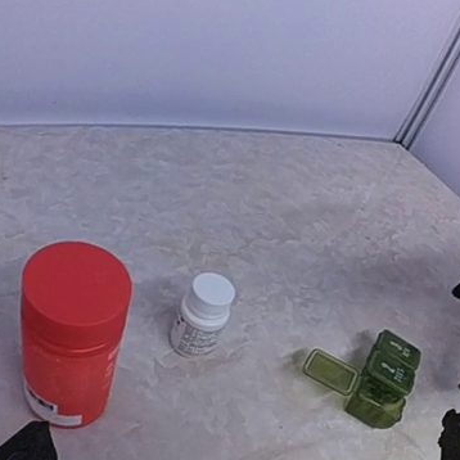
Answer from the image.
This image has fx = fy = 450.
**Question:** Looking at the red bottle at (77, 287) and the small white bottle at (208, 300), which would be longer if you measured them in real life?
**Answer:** red bottle

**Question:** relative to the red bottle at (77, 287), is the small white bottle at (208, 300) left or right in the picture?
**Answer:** right

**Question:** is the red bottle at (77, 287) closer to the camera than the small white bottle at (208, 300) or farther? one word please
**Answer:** closer

